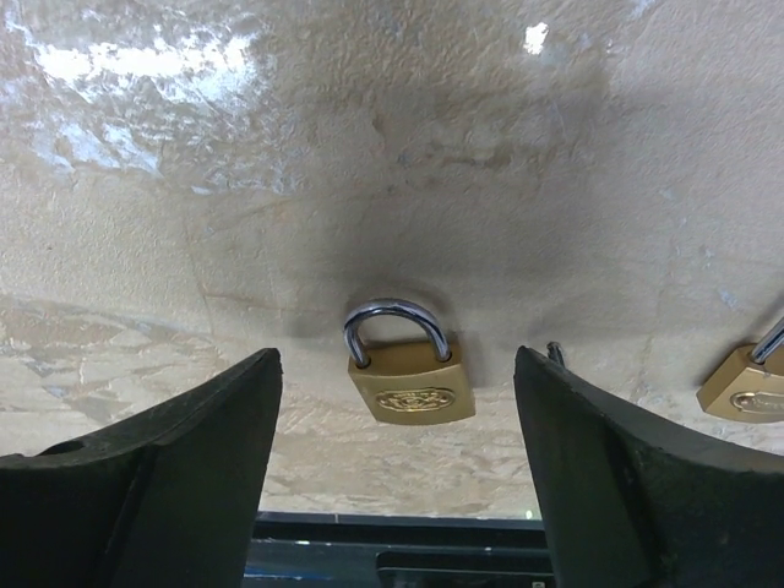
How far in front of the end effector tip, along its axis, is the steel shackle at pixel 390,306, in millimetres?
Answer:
6
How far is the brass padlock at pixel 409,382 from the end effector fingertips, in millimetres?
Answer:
9
